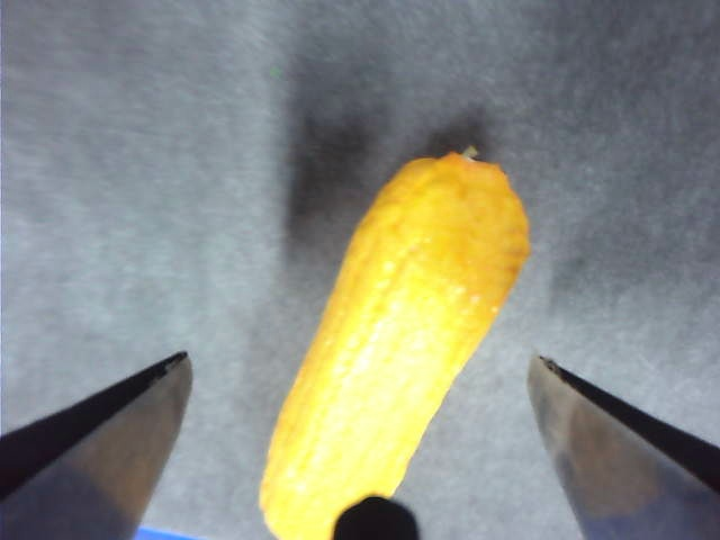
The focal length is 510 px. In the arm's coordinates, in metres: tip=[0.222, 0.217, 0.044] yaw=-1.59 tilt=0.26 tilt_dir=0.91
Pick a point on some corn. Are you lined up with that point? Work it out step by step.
Corn: at (398, 344)
Where the gripper would land: (368, 366)
Offset right in the image ≈ 0.009 m
Offset up in the image ≈ 0.009 m
Image right, in the arm's axes = (cos(yaw), sin(yaw)) = (cos(-1.59), sin(-1.59)) = (-0.019, -1.000)
Image up, in the arm's axes = (-sin(yaw), cos(yaw)) = (1.000, -0.019)
Move = offset right * image right + offset up * image up = 0.009 * (-0.019, -1.000) + 0.009 * (1.000, -0.019) = (0.009, -0.009) m
Target = tip + move = (0.222, 0.217) + (0.009, -0.009) = (0.231, 0.208) m
Distance to move = sqrt(0.009^2 + (-0.009)^2) = 0.013 m
Lined up (within 0.02 m)? 0.013 < 0.02, so yes
